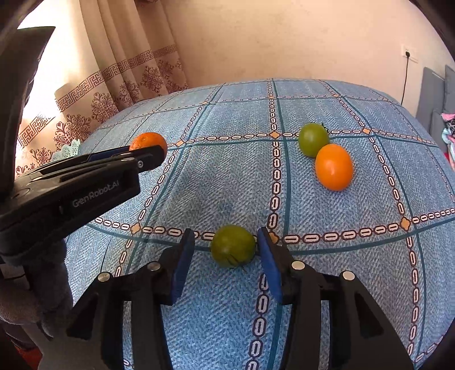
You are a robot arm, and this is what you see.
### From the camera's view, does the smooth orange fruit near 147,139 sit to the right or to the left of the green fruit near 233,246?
left

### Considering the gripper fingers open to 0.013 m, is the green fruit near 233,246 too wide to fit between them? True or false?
True.

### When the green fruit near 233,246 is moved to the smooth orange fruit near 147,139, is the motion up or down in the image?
up

